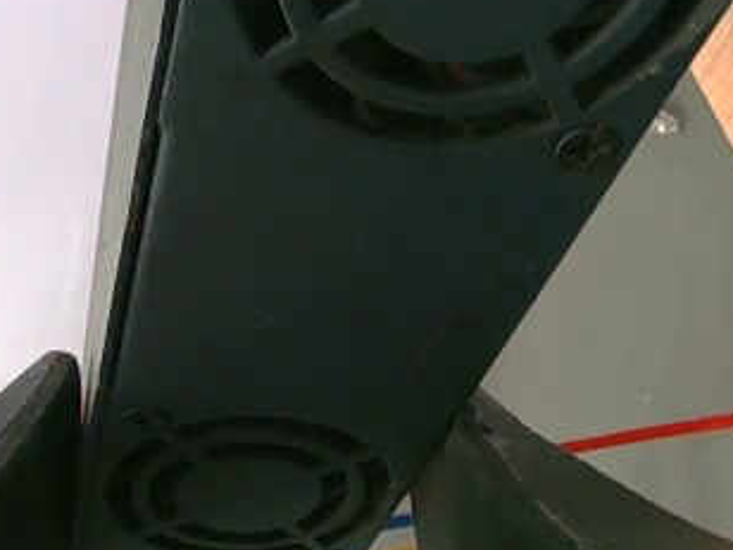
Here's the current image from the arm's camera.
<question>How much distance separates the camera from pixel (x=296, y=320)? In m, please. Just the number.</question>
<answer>0.097</answer>
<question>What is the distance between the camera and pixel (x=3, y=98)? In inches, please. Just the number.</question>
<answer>34.3</answer>
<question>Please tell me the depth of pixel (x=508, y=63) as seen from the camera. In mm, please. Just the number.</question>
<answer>78</answer>
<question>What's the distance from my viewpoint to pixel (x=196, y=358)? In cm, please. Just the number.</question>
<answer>10.0</answer>
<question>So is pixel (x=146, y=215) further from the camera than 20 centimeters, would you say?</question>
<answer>No.</answer>
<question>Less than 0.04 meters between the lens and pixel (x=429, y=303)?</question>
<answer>No.</answer>
